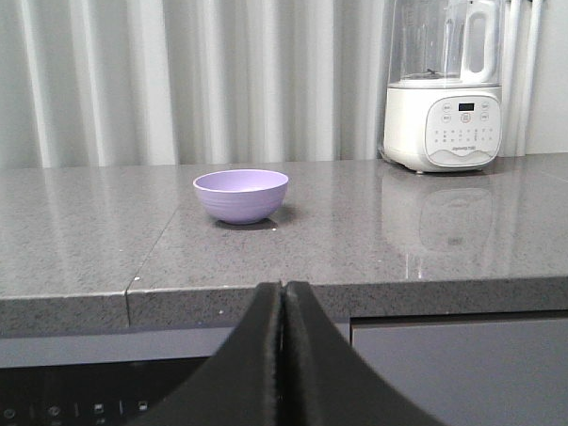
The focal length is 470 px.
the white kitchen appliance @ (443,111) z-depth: 0.855 metres.
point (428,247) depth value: 0.560 metres.
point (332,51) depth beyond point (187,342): 0.520 metres.
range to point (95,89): 1.010 metres.
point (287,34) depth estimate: 1.016 metres.
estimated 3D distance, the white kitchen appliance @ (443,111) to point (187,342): 0.623 metres.
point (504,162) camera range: 1.026 metres.
